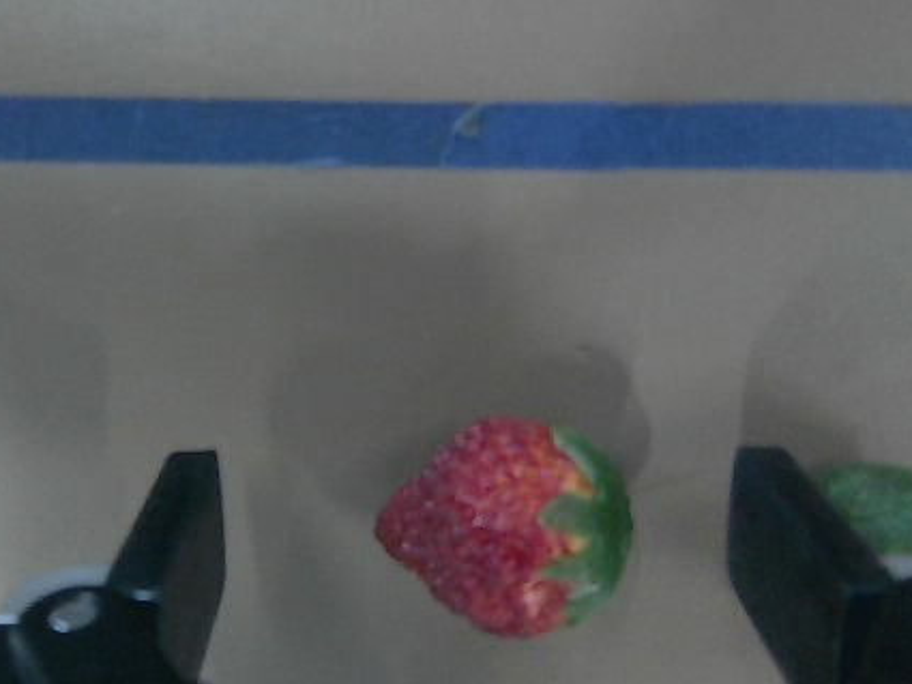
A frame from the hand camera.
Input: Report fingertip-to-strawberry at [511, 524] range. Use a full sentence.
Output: The separation between the fingertips and the strawberry at [511, 524] measures 2.3 centimetres.
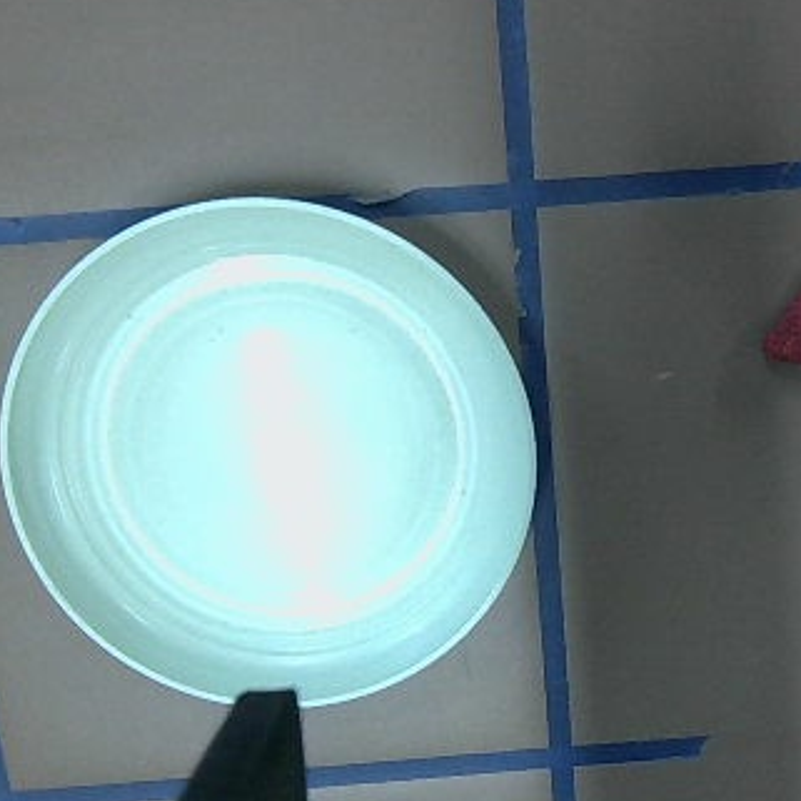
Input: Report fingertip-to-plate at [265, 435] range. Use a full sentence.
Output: The separation between the fingertips and the plate at [265, 435] measures 31.9 centimetres.
